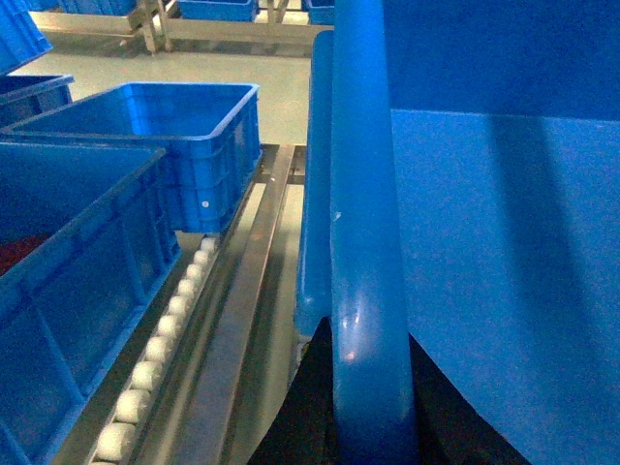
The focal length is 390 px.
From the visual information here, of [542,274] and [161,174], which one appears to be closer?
[542,274]

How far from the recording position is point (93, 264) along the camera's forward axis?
39.0 cm

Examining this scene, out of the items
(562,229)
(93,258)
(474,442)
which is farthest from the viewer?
(93,258)

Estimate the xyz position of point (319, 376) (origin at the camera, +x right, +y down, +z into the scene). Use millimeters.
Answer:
(0, 27, 77)

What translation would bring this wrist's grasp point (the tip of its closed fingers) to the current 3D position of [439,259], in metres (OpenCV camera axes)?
(0.070, -0.010, 0.160)

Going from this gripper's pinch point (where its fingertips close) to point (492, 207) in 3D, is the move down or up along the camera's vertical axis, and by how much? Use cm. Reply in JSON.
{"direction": "up", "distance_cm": 4.6}

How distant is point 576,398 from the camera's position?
226 mm

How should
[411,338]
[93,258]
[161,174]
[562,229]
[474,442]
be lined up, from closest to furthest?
[474,442] → [411,338] → [562,229] → [93,258] → [161,174]

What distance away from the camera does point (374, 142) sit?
0.099 metres

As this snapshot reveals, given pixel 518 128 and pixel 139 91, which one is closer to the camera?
pixel 518 128

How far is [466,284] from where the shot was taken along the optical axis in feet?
0.830

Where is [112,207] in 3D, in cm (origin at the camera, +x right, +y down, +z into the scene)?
(-22.0, -3.5, 41.8)

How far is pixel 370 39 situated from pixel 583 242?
0.237 m

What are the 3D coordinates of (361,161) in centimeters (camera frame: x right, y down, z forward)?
(1.0, -1.9, 9.5)

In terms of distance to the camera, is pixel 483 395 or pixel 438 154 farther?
pixel 438 154

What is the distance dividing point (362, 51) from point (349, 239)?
0.060 meters

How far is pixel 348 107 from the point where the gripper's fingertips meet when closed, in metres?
0.058

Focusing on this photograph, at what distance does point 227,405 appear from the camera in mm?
369

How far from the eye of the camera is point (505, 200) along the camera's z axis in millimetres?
283

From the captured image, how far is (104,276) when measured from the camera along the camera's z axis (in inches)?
16.25

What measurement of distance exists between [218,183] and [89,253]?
27.1cm

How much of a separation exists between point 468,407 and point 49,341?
36.9 cm

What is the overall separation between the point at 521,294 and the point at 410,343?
0.668ft

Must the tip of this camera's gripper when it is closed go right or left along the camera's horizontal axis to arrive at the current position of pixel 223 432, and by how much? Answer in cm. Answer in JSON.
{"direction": "left", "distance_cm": 9.3}

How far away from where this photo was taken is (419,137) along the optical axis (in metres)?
0.299

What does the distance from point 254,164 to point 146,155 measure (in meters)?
0.369

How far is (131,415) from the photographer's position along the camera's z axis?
387 mm
